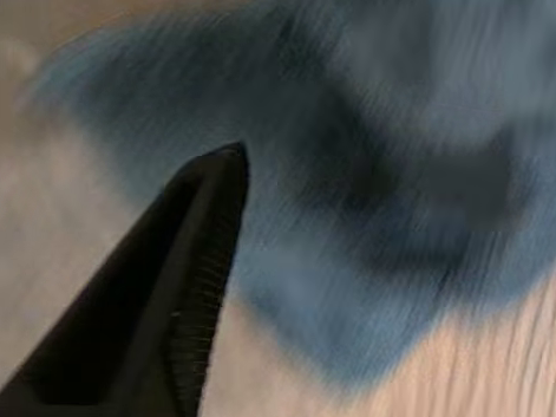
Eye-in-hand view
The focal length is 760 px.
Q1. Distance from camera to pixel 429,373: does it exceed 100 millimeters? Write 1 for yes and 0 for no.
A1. 1

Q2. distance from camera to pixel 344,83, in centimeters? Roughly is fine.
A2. 18 centimeters

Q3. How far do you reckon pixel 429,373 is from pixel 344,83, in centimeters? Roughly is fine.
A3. 13 centimeters

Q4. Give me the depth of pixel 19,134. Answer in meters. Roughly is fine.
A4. 0.20 meters

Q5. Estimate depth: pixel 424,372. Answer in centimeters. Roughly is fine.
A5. 27 centimeters

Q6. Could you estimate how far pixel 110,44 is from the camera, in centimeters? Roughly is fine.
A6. 18 centimeters

